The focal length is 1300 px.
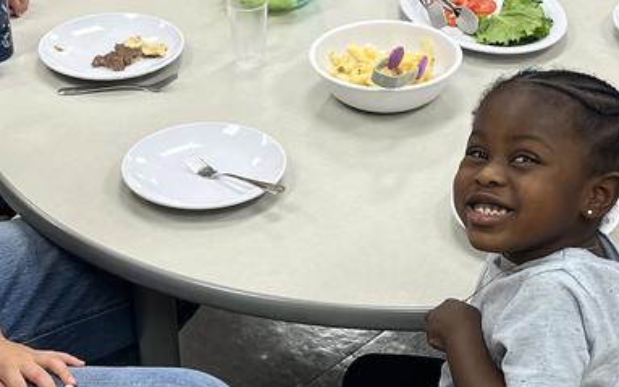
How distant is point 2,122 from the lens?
1921 millimetres

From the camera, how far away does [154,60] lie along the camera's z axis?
2.01 m

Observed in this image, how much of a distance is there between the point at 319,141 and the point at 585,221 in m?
0.50

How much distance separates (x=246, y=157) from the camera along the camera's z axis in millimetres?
1797

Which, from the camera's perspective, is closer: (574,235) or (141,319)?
(574,235)

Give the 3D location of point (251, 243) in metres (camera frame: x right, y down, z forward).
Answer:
(-0.07, 0.06, 1.66)

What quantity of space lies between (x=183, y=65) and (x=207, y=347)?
0.69 metres

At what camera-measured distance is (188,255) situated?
5.39 ft

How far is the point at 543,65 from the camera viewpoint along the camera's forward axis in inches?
79.0

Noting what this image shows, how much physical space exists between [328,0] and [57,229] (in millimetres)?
743

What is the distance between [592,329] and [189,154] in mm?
658

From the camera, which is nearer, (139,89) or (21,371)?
(21,371)

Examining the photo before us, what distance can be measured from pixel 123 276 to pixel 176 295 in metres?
0.08

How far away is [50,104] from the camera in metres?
1.96

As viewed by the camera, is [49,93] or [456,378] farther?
[49,93]

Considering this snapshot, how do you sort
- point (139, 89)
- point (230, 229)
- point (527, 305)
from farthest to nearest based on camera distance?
point (139, 89) → point (230, 229) → point (527, 305)

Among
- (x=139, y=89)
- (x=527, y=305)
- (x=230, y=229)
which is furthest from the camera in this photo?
(x=139, y=89)

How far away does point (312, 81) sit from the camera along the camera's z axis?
78.4 inches

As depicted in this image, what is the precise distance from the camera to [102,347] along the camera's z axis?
6.30ft

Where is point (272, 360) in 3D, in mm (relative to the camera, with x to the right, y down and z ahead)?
(-69, 313, 2496)

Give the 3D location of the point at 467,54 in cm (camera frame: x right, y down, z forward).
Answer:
(25, -22, 205)

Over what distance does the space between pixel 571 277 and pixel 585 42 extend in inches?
30.2

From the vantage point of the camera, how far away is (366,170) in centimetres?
178
